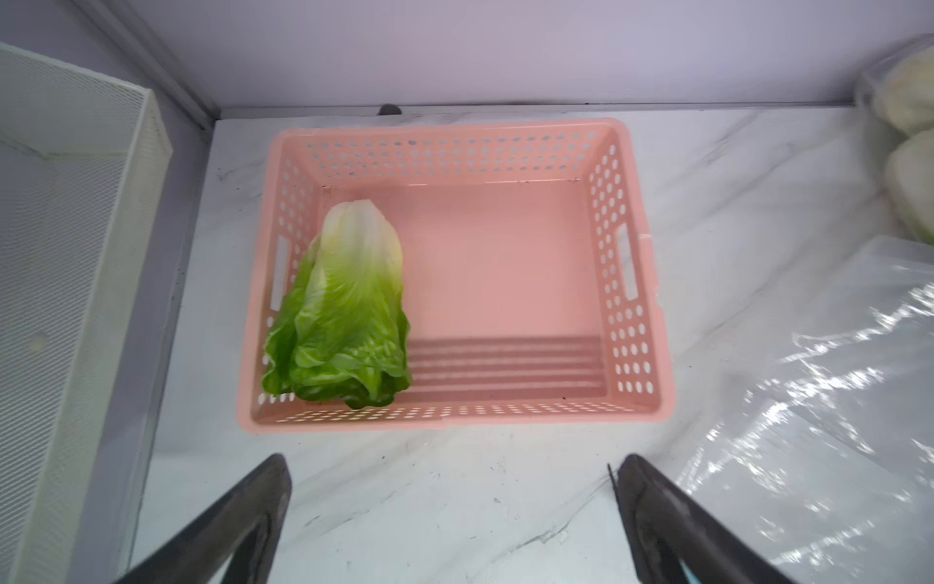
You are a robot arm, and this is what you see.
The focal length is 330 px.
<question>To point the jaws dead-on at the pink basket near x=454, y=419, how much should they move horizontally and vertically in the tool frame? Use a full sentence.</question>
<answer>In the gripper frame, pointing the fingers straight at the pink basket near x=454, y=419 calls for a shift of 0.2 in to the left and 4.2 in down.</answer>
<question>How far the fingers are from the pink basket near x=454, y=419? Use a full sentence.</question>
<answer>The Euclidean distance from the gripper fingertips to the pink basket is 6.2 in.</answer>
